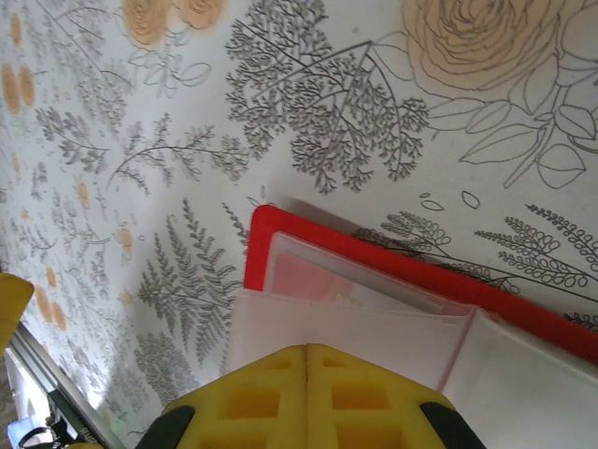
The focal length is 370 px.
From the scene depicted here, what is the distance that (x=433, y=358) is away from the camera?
0.100 metres

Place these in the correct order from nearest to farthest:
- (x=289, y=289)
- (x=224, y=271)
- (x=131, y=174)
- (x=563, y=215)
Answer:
(x=563, y=215), (x=289, y=289), (x=224, y=271), (x=131, y=174)

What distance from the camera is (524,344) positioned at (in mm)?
84

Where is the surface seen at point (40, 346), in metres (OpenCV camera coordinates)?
(-0.294, 0.137, 0.406)

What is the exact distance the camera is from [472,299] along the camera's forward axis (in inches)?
3.81

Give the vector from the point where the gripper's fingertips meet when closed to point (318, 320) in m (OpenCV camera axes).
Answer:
(0.003, -0.009, 0.010)

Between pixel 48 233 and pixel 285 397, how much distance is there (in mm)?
328

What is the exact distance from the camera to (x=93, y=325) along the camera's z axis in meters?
0.288

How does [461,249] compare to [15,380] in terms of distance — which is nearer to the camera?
[461,249]

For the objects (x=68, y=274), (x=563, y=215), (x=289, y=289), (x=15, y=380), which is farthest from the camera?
(x=15, y=380)

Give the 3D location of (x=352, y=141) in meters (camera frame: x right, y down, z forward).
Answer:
(0.016, -0.026, 0.113)

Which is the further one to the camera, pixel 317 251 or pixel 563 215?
pixel 317 251

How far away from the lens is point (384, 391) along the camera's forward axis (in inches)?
2.71

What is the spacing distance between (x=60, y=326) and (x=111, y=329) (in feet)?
0.407

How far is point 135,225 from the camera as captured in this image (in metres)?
0.211

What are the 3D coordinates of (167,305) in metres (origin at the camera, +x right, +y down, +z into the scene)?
(-0.076, 0.046, 0.206)

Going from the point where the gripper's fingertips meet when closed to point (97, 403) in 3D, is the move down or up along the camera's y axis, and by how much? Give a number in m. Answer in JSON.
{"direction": "down", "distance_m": 0.125}

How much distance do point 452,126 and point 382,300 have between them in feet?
0.170

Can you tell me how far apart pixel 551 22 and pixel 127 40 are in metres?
0.179

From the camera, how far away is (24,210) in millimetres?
341

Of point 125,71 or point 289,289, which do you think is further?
point 125,71

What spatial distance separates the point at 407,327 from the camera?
0.100 m

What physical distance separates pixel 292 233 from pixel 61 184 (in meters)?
0.234

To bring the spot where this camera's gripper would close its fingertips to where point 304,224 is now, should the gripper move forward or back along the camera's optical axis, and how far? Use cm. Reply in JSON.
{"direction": "forward", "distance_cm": 2.9}

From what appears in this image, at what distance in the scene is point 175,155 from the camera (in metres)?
0.173

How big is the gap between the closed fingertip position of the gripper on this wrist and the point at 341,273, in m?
0.030

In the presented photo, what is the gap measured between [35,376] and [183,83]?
468 millimetres
